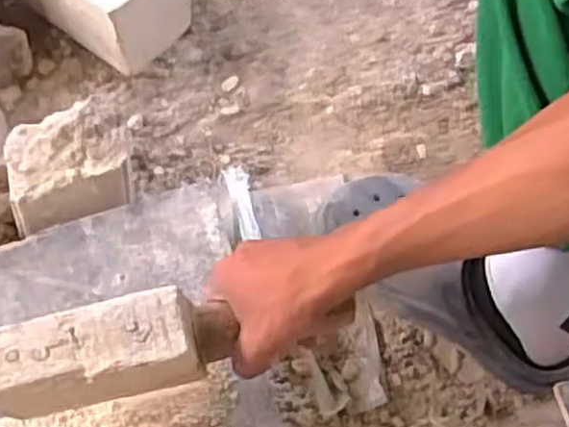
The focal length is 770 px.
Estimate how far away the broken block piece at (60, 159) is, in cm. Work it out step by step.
Edge pixels: (7, 185), (130, 144)
Real span ~ 11.7 cm
Span in the image = sqrt((130 - 7)**2 + (185 - 144)**2) = 130 px
Distance from the camera = focal length * real span / span in the image = 770 * 11.7 / 130 = 69.3 cm
